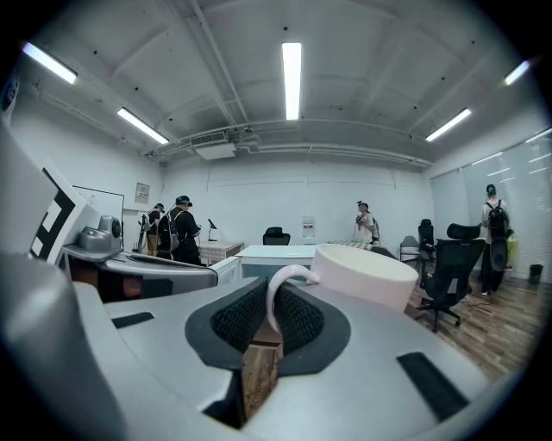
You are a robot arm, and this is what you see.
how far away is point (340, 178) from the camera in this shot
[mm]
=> 2849 millimetres
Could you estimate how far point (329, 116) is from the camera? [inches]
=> 97.8 inches
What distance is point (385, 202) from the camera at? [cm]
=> 267.5 centimetres
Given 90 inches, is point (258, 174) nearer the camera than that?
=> no
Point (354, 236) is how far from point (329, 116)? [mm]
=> 2831 millimetres
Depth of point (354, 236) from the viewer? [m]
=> 2.604 metres
